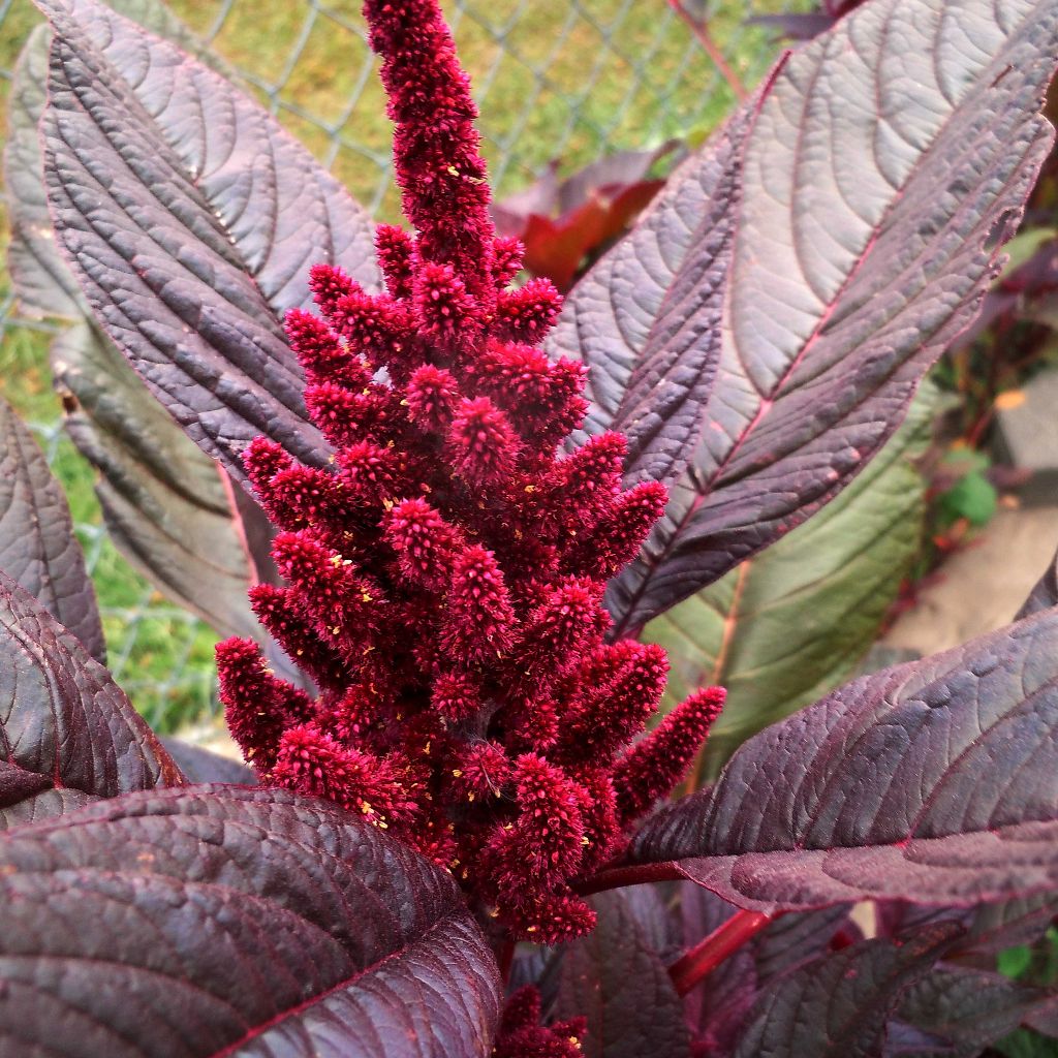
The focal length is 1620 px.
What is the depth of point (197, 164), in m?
0.428
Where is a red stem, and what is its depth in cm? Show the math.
Location: (628, 877)
Endpoints: (573, 887), (679, 869)
Apparent size = √((679 - 573)² + (887 - 869)²) = 108 px
Physical size ≈ 2.6 cm
Distance from the camera = focal length · physical size / apparent size = 1620 · 2.6 / 108 = 39.0 cm
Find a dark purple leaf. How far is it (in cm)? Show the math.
Location: (658, 312)
Endpoints: (629, 477), (744, 109)
Apparent size = √((744 - 629)² + (477 - 109)²) = 386 px
Physical size ≈ 10.0 cm
Distance from the camera = focal length · physical size / apparent size = 1620 · 10.0 / 386 = 42.0 cm
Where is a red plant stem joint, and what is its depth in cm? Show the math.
Location: (716, 948)
Endpoints: (673, 983), (761, 913)
Apparent size = √((761 - 673)² + (983 - 913)²) = 112 px
Physical size ≈ 3.0 cm
Distance from the camera = focal length · physical size / apparent size = 1620 · 3.0 / 112 = 43.4 cm
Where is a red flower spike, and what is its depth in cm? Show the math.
Location: (341, 776)
Endpoints: (279, 746), (413, 810)
Apparent size = √((413 - 279)² + (810 - 746)²) = 148 px
Physical size ≈ 3.1 cm
Distance from the camera = focal length · physical size / apparent size = 1620 · 3.1 / 148 = 33.9 cm
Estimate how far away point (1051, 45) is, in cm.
39.9
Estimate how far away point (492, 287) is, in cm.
35.1
